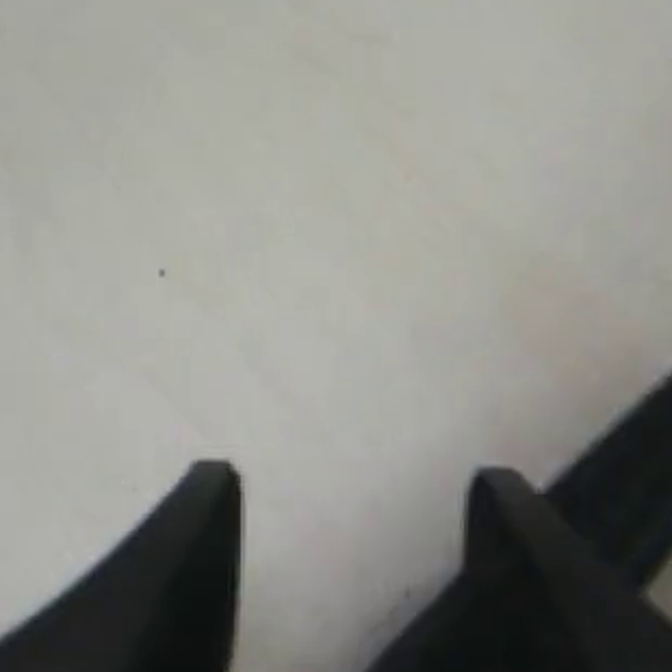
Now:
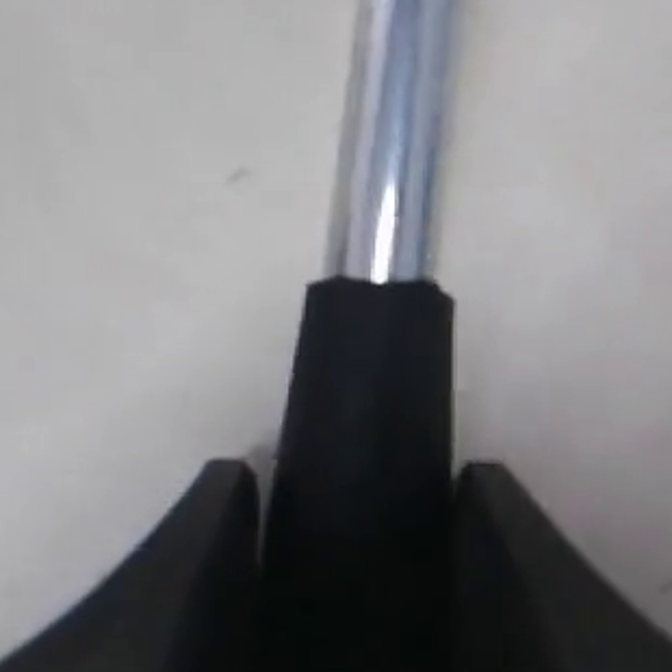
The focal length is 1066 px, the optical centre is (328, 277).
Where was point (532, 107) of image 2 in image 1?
[293, 279]
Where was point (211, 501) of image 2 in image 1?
on the gripper
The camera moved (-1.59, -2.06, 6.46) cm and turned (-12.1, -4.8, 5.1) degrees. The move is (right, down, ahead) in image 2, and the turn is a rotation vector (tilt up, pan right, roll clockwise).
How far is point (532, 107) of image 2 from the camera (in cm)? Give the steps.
Match in image 1: (293, 279)
Lens distortion: small
Corrected for the turn = (293, 279) rotated by (12.1, 4.8, -5.1) degrees = (373, 50)
Parallax in x = 373 - 532 = -159 px
Pixels from centre = 373 - 328 = 45 px
Depth = (focal length × move right - pixels from centre × move ahead) / parallax = (1066 × (-1.59) - 45 × 6.46) / (-159) = (-1694.94 - 290.7) / (-159) = -1985.64 / (-159) = 12.5 cm
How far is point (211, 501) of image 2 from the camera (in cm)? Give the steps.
Match in image 1: it moves with the camera, so can't triangulate
Depth by eye ≈ 10.3 cm
